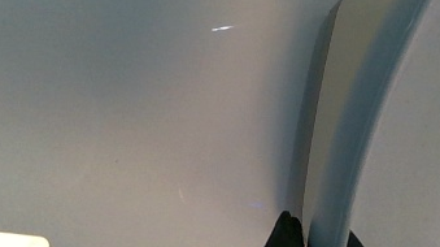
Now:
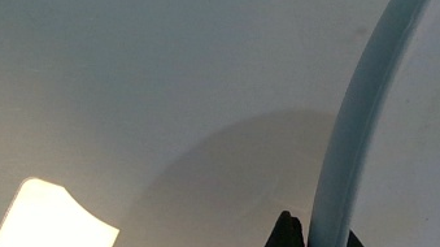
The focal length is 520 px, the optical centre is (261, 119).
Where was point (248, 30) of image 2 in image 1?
out of view
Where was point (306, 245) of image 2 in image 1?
on the gripper
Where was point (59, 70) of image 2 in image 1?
out of view
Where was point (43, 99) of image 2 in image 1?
out of view
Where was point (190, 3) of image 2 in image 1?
out of view
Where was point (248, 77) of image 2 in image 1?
out of view
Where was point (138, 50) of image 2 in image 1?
out of view
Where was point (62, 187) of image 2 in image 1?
out of view
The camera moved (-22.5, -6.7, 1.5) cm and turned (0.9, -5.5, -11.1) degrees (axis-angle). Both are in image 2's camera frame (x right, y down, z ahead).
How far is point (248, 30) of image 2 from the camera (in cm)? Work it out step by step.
Match in image 1: out of view, so can't triangulate
Estimated depth ≈ 22.9 cm
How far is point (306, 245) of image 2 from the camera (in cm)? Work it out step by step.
Match in image 1: it moves with the camera, so can't triangulate
Estimated depth ≈ 8.7 cm
